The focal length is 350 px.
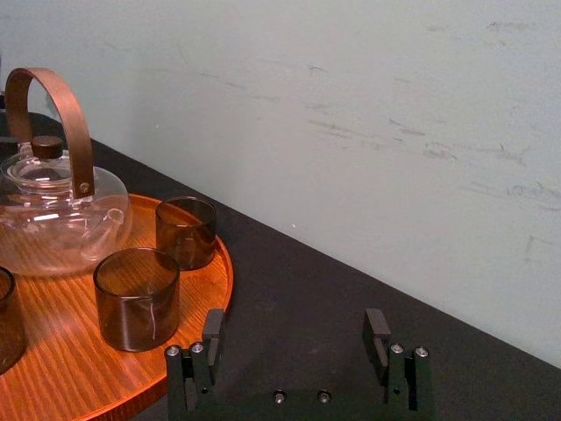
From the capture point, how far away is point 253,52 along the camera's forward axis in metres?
0.446

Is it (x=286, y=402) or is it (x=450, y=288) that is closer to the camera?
(x=286, y=402)

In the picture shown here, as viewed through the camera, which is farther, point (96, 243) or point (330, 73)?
point (330, 73)

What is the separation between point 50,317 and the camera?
0.972 feet

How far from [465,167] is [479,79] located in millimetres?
84

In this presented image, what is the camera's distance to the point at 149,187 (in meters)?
0.560

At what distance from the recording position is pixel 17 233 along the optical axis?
0.306 meters

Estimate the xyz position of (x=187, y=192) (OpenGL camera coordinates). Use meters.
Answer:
(-0.156, 0.038, -0.564)

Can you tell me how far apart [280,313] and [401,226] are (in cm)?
17.5

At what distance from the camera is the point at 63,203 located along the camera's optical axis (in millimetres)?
317

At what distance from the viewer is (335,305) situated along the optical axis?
0.376 meters

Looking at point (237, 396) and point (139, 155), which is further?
point (139, 155)

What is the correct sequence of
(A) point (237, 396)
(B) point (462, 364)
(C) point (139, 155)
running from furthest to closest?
(C) point (139, 155), (B) point (462, 364), (A) point (237, 396)

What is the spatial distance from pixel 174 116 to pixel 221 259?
0.286 m

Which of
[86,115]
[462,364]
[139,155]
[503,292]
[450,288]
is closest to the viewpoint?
[462,364]

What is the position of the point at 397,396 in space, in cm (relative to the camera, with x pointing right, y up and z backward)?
(4.7, -7.3, -14.0)

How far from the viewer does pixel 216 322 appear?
0.167 m

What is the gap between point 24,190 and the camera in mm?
312

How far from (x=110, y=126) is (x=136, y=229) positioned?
345 millimetres

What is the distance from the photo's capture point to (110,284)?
0.296 metres

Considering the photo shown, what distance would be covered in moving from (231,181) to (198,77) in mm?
161

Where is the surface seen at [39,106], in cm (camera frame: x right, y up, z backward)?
(-57.1, 25.6, -80.1)

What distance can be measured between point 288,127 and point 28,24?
68.0 centimetres
